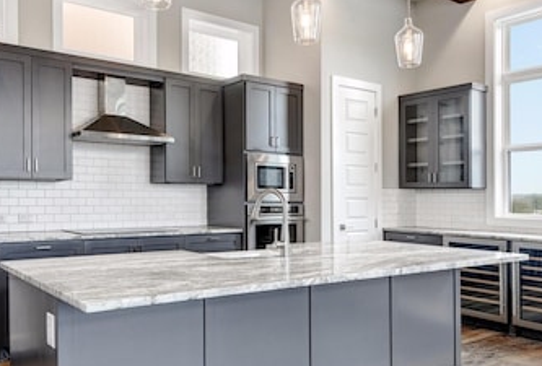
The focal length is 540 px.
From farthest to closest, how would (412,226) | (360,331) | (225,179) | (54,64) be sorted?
(412,226), (225,179), (54,64), (360,331)

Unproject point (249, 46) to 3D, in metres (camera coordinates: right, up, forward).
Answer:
(-0.26, 1.55, 6.13)

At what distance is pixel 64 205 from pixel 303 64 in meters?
2.85

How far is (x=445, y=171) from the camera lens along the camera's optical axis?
19.5 ft

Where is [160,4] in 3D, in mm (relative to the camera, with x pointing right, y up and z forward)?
(-523, 838, 2487)

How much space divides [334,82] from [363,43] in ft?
2.28

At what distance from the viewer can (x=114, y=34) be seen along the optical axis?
5164 mm

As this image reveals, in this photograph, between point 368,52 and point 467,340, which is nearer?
point 467,340

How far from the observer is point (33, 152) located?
4310mm

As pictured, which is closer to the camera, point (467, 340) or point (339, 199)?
point (467, 340)

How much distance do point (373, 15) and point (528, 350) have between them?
12.3ft

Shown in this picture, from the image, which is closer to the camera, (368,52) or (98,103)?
(98,103)

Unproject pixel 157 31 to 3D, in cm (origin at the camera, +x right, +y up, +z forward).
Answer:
(-116, 152, 534)

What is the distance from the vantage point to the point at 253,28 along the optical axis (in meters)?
6.14

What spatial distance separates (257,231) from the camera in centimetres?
537

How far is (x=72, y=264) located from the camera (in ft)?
8.59

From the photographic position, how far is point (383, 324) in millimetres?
3109

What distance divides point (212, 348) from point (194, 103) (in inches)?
133

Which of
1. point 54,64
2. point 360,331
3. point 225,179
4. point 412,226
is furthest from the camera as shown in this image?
point 412,226

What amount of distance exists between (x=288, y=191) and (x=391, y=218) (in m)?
1.43

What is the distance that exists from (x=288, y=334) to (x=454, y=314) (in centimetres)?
143

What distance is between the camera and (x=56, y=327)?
1.96m

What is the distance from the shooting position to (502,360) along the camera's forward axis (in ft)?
13.9
